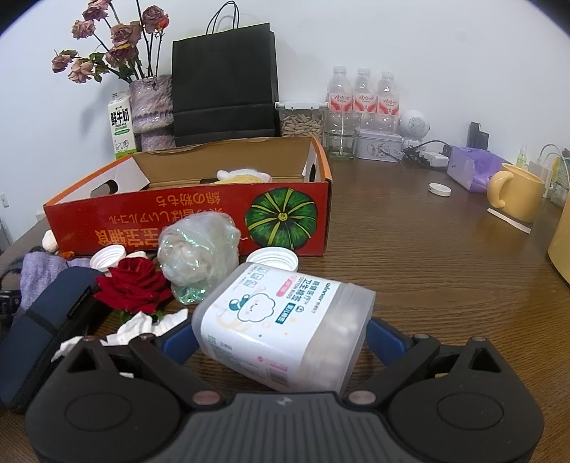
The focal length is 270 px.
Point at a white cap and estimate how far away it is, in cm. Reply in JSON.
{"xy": [274, 256], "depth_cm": 21.3}
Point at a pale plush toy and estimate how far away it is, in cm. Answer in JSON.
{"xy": [242, 176], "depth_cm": 24.8}
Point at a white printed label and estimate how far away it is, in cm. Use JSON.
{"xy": [339, 102], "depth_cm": 55.3}
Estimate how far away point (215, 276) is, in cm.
17.1
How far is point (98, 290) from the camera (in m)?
0.164
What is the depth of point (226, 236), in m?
0.184
